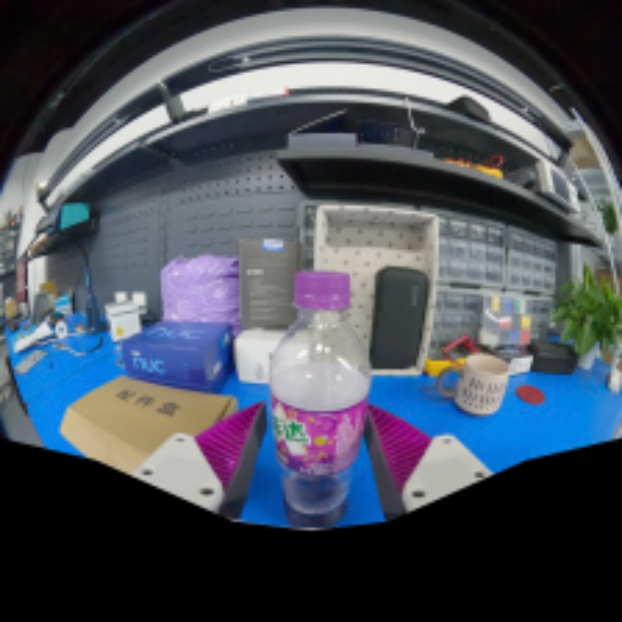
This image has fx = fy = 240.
Which of pixel <134, 206> or pixel <331, 276> is the shorter distance from the camera?
pixel <331, 276>
Estimate how far from the lens pixel <401, 206> is. Round it.
51 centimetres
Not the pixel distance, the real one: how far is pixel <401, 206> from pixel <134, 206>? Round it.
102 centimetres
Depth of pixel <273, 309> from the viewer? Round it.
53 centimetres
